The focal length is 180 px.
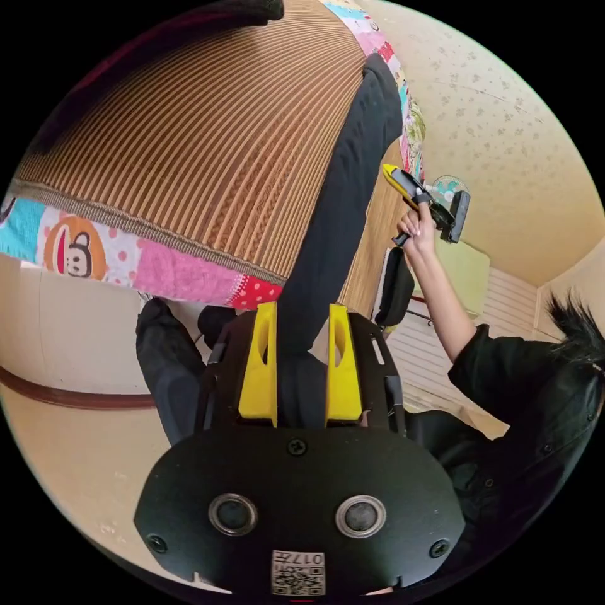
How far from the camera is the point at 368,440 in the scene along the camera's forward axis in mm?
46

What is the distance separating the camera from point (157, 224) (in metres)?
0.120

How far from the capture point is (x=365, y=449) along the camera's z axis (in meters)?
0.044

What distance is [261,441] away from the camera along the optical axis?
47 millimetres

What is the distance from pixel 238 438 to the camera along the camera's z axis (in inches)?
1.84

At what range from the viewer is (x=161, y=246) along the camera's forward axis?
5.28 inches

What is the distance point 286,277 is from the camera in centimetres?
28.1
